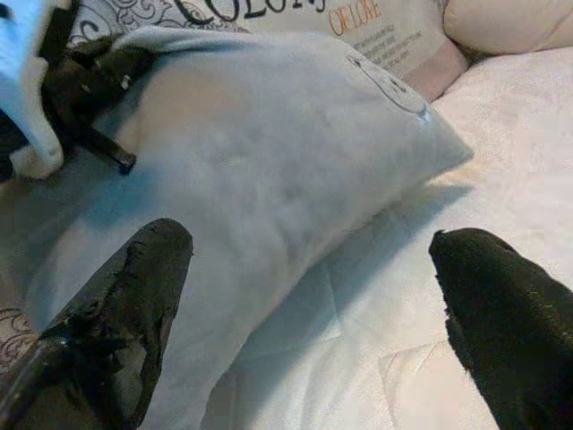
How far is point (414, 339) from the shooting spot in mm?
274

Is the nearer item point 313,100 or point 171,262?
point 171,262

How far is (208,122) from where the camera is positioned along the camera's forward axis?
0.252 meters

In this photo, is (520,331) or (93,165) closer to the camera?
(520,331)

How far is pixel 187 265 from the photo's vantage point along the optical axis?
10.1 cm

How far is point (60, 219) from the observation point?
0.739 ft

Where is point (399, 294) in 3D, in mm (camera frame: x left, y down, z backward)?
(-102, 73, -319)

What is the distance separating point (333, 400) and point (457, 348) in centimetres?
18.8

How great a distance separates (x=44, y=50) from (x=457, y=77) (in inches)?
36.65

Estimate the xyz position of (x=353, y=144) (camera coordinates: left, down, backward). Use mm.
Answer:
(-57, -55, -298)

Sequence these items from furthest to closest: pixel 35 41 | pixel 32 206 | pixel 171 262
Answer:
pixel 32 206
pixel 35 41
pixel 171 262

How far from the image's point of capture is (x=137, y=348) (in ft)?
0.219

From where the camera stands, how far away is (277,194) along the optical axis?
26.2 cm

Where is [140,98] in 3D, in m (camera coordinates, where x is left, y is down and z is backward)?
(0.099, -0.078, -0.249)

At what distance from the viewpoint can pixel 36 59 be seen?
17.1 cm

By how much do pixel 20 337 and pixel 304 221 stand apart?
237 millimetres

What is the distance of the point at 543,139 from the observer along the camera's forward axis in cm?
50.6

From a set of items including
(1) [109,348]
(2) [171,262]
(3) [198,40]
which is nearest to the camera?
(1) [109,348]

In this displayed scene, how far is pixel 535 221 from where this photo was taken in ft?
1.170

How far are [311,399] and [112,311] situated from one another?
230mm

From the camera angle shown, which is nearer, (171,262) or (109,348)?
(109,348)

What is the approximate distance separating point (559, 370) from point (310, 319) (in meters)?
0.275

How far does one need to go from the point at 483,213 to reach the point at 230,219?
0.294m
